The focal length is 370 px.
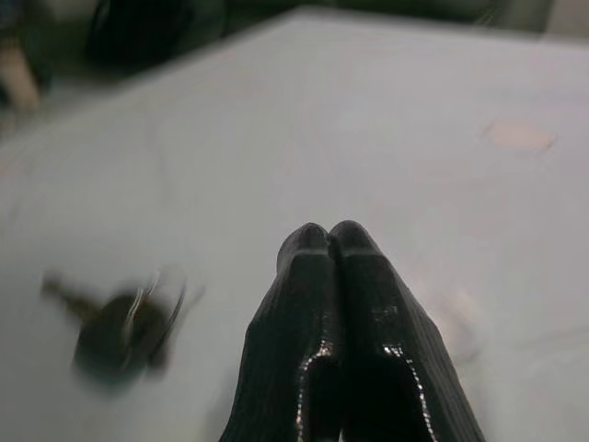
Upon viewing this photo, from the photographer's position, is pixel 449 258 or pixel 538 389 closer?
pixel 538 389

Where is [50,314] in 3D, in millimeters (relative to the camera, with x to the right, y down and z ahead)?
(-103, 41, 160)

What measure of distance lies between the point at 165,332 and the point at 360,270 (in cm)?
10.9

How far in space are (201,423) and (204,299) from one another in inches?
2.05

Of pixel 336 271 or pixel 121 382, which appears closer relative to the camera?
pixel 336 271

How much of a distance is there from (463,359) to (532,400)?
2.5 cm

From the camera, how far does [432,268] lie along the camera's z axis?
0.182 m

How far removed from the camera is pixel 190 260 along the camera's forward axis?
0.604 ft

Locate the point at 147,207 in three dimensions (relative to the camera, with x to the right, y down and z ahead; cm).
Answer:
(-8.5, -0.5, 21.8)

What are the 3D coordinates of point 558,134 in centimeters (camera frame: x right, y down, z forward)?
(20.7, -6.4, 29.2)

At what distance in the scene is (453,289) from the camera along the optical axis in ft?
0.563

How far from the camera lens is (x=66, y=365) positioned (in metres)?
0.143

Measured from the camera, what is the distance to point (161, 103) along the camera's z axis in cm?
33.5

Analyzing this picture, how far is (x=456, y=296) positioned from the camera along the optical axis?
168 mm

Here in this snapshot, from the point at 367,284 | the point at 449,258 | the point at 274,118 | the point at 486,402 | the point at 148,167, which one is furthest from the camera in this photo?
the point at 274,118

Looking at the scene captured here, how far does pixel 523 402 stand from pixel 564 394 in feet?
0.054

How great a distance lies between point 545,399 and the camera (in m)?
0.134

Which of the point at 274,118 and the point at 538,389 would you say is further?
the point at 274,118

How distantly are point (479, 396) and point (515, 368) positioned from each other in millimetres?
21

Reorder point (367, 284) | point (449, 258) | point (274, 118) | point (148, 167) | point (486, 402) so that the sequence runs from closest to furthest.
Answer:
1. point (367, 284)
2. point (486, 402)
3. point (449, 258)
4. point (148, 167)
5. point (274, 118)

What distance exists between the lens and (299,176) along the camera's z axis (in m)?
0.244

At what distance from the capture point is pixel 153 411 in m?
0.130
